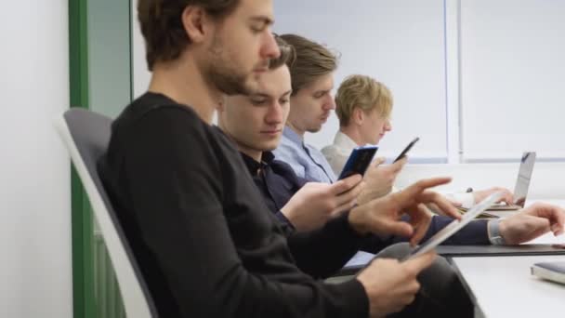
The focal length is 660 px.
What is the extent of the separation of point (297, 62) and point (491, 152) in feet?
7.13

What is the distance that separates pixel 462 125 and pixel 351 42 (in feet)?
2.84

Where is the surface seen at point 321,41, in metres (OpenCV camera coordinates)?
(0.24, -0.74, 4.19)

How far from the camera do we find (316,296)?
938 mm

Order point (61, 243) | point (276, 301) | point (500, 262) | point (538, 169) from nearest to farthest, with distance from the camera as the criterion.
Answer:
point (276, 301), point (500, 262), point (61, 243), point (538, 169)

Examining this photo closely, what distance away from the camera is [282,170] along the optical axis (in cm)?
193

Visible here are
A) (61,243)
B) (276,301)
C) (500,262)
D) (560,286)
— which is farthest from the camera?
(61,243)

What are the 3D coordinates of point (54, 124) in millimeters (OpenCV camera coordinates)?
(-330, -50, 961)

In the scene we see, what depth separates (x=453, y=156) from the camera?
420 cm

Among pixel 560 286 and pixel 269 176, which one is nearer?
pixel 560 286

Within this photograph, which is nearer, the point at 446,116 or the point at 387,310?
the point at 387,310

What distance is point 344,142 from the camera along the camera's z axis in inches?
121

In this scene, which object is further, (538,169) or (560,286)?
(538,169)

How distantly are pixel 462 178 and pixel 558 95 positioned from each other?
796mm

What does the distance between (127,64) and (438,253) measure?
5.68 feet

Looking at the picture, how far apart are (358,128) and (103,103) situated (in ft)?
4.13

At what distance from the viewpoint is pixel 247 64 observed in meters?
1.10

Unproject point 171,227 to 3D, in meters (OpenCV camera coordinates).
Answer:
(-0.14, 0.09, 0.86)

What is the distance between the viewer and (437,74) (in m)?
4.17

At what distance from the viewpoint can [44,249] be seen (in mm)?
1666

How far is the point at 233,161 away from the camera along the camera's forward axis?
103cm

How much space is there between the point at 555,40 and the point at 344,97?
1734mm

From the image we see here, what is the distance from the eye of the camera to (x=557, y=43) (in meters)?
4.11
